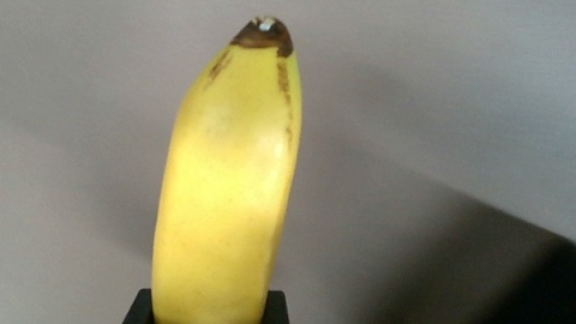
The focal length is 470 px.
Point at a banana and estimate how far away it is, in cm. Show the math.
Location: (231, 162)
Opposite edges: (158, 218), (280, 235)
Span in the image = sqrt((280 - 158)^2 + (235 - 218)^2) = 123 px
True span ≈ 3.6 cm
Depth = focal length * true span / span in the image = 470 * 3.6 / 123 = 13.8 cm
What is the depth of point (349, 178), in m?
0.279
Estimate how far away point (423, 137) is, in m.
0.266
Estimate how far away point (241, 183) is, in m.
0.126
